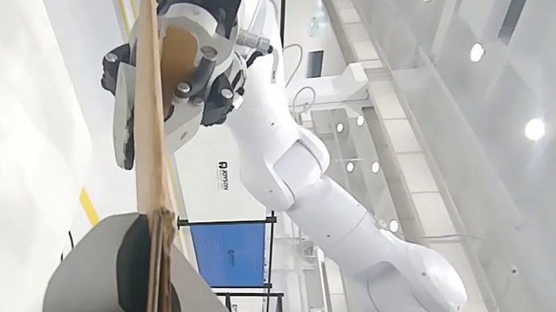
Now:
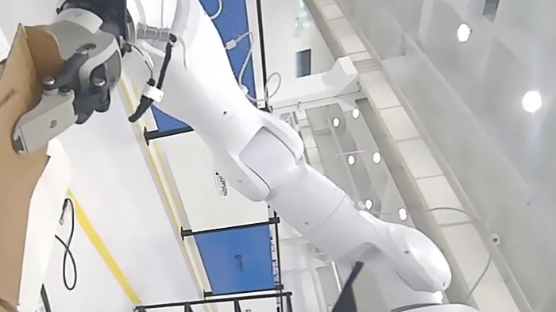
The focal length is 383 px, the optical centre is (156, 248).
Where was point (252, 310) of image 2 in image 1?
[239, 307]
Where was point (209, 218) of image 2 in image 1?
[206, 211]
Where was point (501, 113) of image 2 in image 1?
[503, 138]
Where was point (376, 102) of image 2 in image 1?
[382, 111]
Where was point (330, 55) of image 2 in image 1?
[342, 60]
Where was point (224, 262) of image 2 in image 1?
[216, 256]
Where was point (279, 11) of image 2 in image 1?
[297, 8]
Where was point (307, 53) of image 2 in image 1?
[320, 54]
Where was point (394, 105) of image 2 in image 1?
[399, 117]
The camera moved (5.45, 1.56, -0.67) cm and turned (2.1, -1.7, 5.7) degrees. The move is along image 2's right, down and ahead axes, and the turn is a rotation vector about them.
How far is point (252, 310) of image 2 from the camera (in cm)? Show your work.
In image 1: (239, 307)
Lens distortion: small
Corrected for the turn = (239, 307) rotated by (-2.1, 1.7, -5.7) degrees = (258, 313)
Disparity in x = 258 - 252 = 6 px, too small to triangulate
Depth by eye ≈ 379.1 cm
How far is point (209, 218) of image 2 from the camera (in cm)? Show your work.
In image 1: (206, 211)
Lens distortion: small
Corrected for the turn = (206, 211) rotated by (-2.1, 1.7, -5.7) degrees = (214, 220)
Disparity in x = 214 - 209 = 5 px, too small to triangulate
Depth by eye ≈ 431.3 cm
